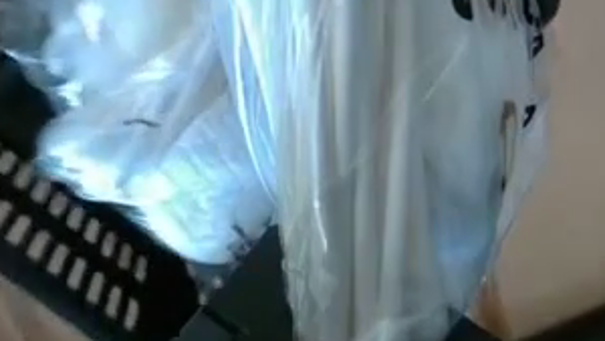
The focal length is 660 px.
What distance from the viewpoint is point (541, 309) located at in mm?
271

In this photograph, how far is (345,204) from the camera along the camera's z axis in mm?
71

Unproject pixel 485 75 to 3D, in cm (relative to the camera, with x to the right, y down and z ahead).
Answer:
(2.3, -1.2, 8.3)

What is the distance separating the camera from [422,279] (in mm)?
73

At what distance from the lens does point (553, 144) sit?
0.252 m

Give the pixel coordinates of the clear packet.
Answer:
(341, 329)

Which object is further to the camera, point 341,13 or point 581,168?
point 581,168

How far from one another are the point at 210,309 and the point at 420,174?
0.028 m

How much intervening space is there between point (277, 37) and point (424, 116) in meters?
0.019

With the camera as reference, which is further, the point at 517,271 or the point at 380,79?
the point at 517,271

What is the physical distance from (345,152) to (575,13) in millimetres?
200

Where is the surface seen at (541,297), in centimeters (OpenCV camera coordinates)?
(9.4, 5.0, 26.9)

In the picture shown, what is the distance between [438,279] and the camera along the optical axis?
7.4 cm

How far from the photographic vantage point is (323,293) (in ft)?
0.231

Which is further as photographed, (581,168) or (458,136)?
(581,168)

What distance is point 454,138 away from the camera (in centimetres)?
7.8

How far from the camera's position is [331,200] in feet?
0.234
